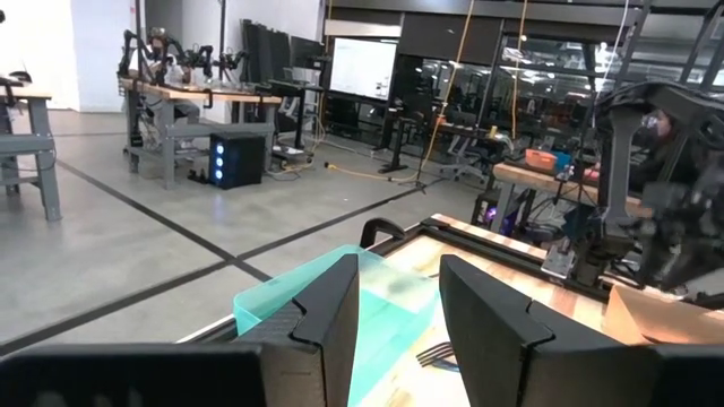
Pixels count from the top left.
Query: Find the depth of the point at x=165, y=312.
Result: 1.570 metres.
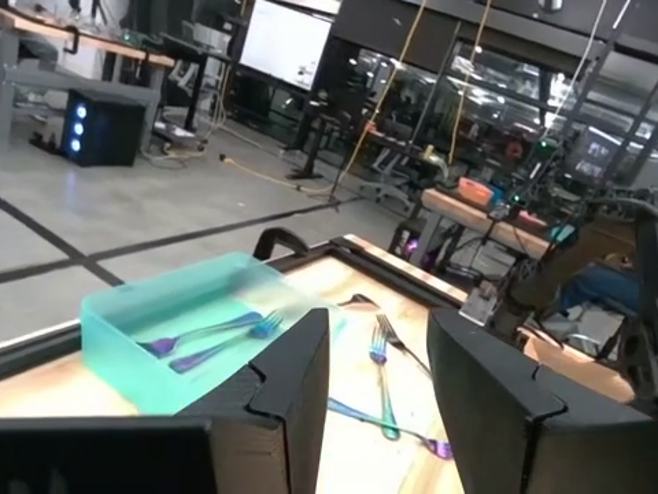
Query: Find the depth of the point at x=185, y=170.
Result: 3.674 metres.
